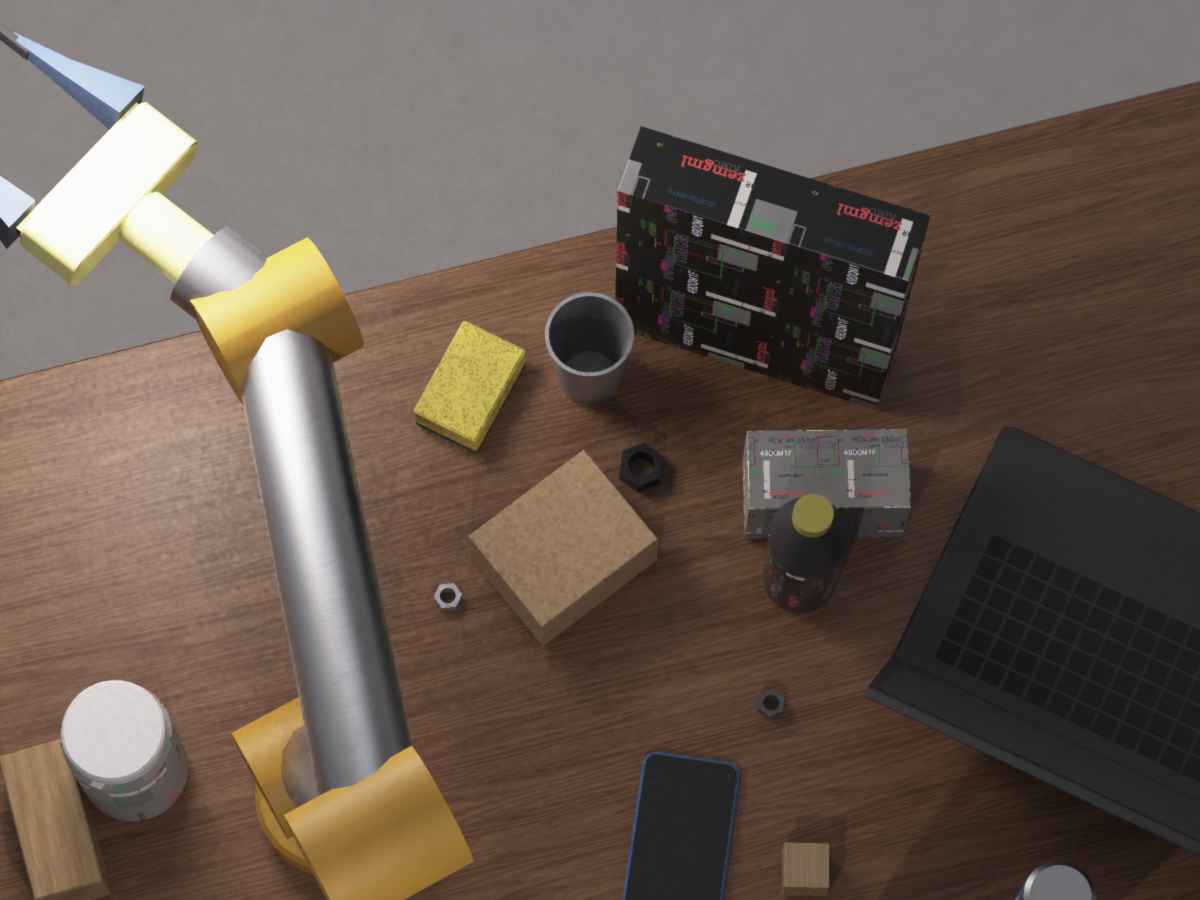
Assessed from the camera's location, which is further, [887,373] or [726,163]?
[887,373]

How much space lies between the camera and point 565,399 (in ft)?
9.060

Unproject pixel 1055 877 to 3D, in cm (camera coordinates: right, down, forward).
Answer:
(33.1, 31.0, 250.8)

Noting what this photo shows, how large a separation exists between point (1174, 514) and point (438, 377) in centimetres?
59.1

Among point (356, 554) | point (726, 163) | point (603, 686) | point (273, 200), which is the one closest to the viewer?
point (356, 554)

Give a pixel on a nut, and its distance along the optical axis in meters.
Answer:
[641, 454], 2.736 meters

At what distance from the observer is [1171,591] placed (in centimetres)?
270.2

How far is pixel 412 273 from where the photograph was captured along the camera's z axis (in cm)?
365.5

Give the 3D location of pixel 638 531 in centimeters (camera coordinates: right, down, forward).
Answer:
(3.0, 6.3, 266.5)

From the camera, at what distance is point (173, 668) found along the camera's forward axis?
2692mm

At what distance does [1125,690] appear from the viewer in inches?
105.35

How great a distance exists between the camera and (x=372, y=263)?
144.02 inches

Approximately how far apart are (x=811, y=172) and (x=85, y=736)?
1399 mm

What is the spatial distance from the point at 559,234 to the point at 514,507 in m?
1.035

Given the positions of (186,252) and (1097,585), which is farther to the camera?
(1097,585)

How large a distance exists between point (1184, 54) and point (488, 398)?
1.299 metres

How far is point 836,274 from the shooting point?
251.6cm

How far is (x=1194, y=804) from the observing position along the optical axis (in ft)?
8.588

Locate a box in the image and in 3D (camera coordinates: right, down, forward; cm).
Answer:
(831, 473), at (17.8, 1.8, 265.8)
